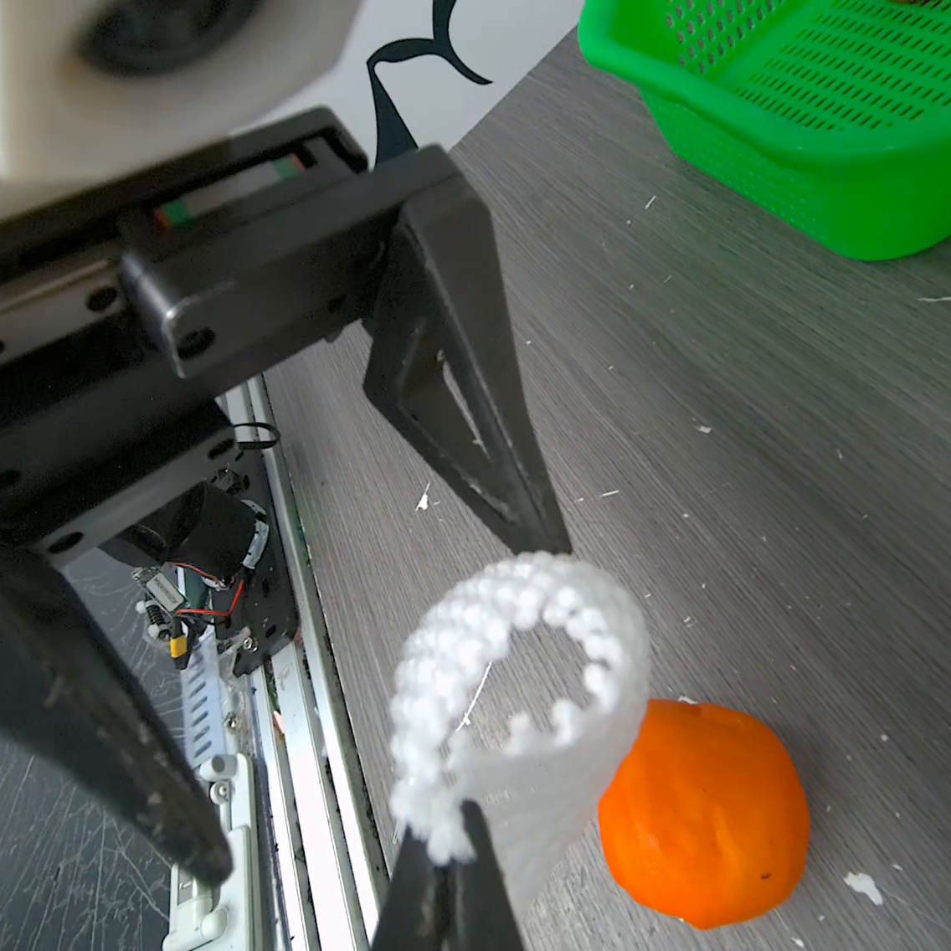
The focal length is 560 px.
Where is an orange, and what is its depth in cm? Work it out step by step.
Location: (701, 807)
Endpoints: (664, 913), (758, 722)
Span in pixels = √((758 - 664)² + (913 - 722)²) = 213 px
Real span ≈ 6.7 cm
Depth = focal length · real span / span in pixels = 560 · 6.7 / 213 = 17.6 cm
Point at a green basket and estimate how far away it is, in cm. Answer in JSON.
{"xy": [913, 127], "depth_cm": 20.1}
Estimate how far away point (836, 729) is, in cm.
22.3
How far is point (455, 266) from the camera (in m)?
0.12
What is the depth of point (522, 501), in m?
0.13
